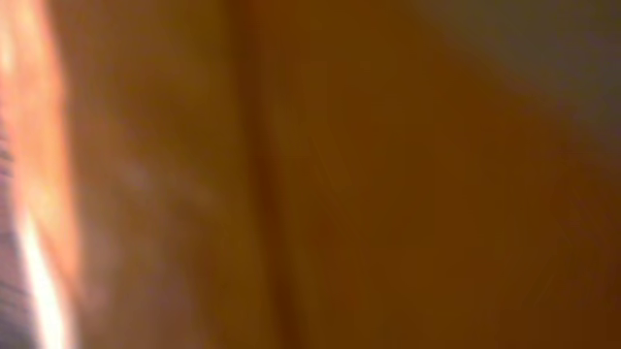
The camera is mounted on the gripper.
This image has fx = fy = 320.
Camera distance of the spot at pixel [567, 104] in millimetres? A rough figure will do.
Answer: ~71 millimeters
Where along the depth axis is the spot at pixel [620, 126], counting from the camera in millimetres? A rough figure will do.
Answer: ~73 millimeters
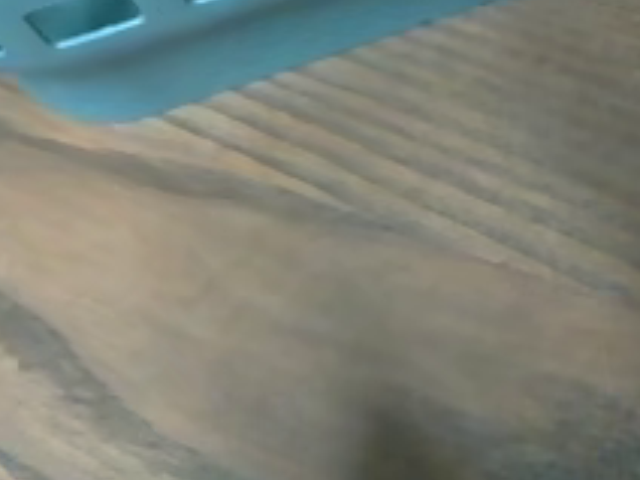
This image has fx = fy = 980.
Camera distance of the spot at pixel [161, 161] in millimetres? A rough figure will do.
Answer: ~244 millimeters
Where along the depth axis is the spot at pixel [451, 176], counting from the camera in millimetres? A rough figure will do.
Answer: ~223 millimeters
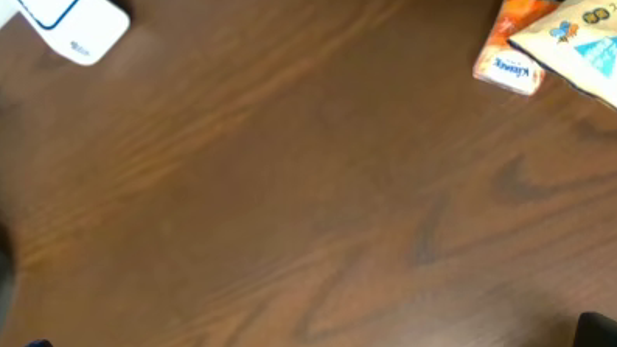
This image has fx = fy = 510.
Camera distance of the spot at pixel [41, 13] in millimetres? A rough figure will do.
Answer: ~576 millimeters
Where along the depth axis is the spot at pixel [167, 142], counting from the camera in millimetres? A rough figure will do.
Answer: ~577 millimeters
